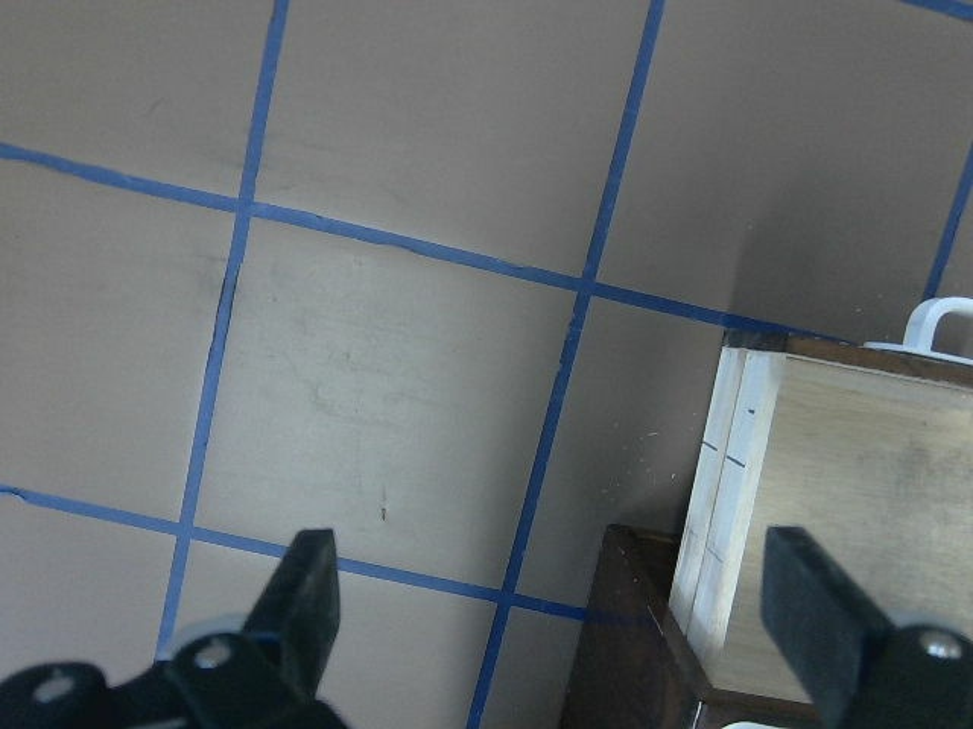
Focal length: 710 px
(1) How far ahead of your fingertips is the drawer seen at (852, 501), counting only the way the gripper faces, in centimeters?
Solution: Around 22.5 centimeters.
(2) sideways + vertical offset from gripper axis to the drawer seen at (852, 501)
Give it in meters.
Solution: 0.179 meters to the right, then 0.086 meters down.
